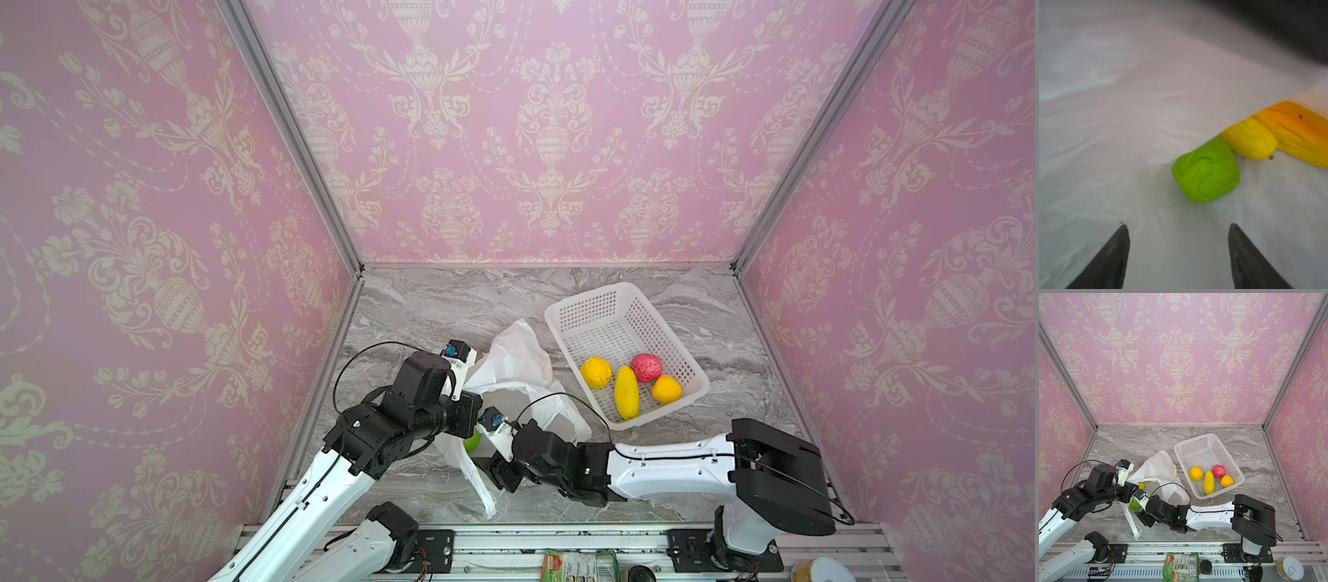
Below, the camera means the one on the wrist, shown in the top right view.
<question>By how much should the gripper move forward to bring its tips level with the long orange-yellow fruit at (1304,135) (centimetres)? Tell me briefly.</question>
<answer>About 11.2 cm along the axis.</answer>
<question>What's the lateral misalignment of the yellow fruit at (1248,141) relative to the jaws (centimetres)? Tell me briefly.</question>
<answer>Roughly 9.1 cm right for the yellow fruit at (1248,141).</answer>
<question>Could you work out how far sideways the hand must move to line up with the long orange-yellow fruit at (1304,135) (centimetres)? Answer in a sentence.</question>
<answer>I'd say 15.4 cm right.</answer>
